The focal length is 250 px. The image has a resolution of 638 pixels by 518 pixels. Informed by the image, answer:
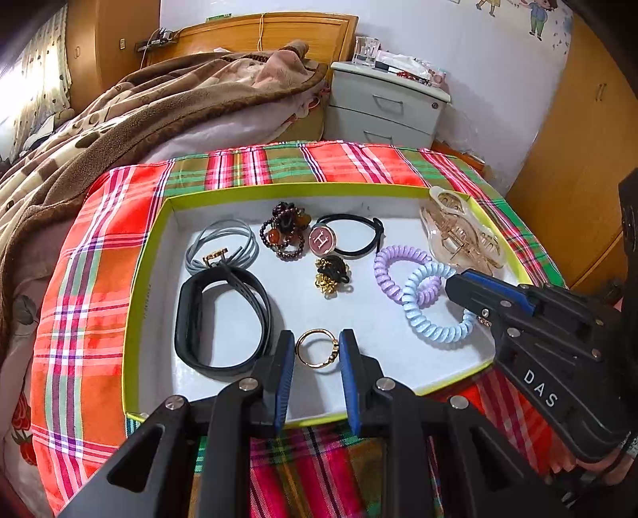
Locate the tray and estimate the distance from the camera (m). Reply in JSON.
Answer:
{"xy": [147, 255], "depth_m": 0.124}

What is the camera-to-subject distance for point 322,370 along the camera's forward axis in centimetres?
12.5

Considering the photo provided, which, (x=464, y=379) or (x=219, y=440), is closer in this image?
(x=219, y=440)

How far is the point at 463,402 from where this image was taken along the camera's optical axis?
63 millimetres

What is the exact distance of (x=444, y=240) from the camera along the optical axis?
17.6cm

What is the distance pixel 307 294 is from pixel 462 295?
0.10 meters

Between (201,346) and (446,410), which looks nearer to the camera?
(446,410)

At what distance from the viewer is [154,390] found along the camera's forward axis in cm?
9.7

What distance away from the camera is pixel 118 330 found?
11.8 cm

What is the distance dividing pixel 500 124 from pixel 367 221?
4.213 ft

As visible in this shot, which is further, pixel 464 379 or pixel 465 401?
pixel 464 379

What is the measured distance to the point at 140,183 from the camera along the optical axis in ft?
0.66

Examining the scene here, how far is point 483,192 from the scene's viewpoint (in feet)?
0.92

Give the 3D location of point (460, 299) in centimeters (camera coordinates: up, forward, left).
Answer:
(-1.6, 13.4, -9.1)

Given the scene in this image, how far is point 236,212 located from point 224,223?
13 millimetres

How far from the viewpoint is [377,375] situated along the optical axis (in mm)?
84

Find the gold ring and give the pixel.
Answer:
(317, 350)

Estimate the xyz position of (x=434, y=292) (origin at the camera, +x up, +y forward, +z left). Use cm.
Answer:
(-1.3, 15.6, -8.2)

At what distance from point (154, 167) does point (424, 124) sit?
2.588ft
